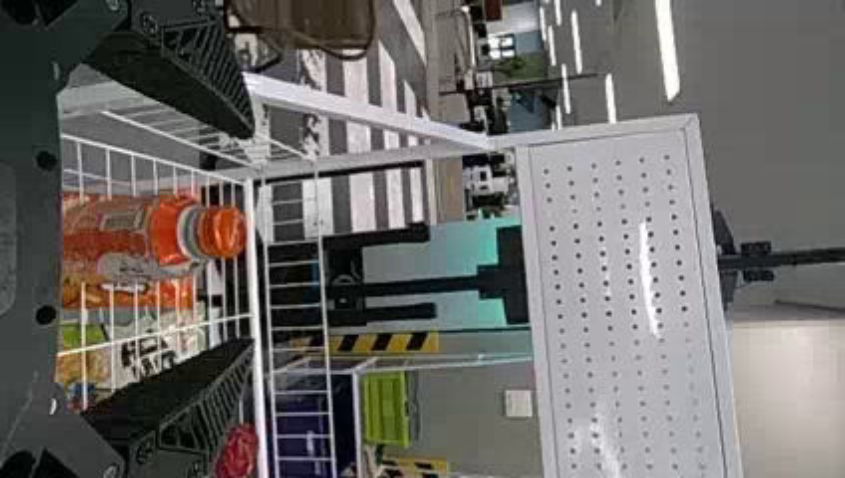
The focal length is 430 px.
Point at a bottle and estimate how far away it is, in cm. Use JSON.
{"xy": [138, 239], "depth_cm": 30.1}
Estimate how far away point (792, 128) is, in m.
2.39
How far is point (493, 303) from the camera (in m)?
2.13
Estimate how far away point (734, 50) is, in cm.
287.1
